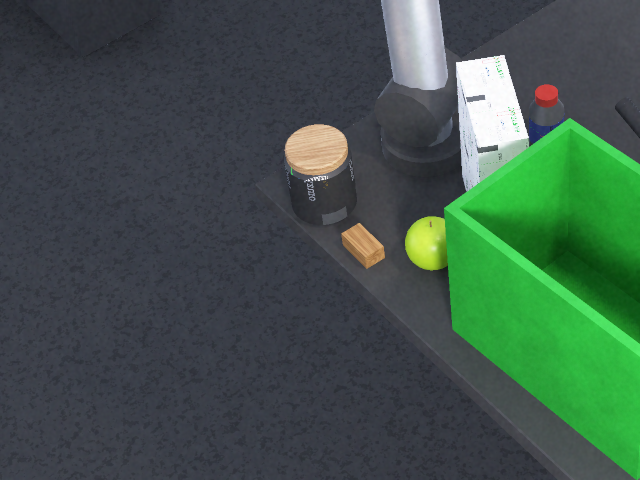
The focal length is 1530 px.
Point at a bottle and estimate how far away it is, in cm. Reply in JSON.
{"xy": [544, 113], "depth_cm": 200.0}
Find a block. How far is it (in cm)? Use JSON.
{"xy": [363, 245], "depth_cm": 195.3}
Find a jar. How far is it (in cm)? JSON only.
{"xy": [320, 174], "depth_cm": 194.0}
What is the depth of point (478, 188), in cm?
172.7
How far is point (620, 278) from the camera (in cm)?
187.2
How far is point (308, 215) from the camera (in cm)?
199.9
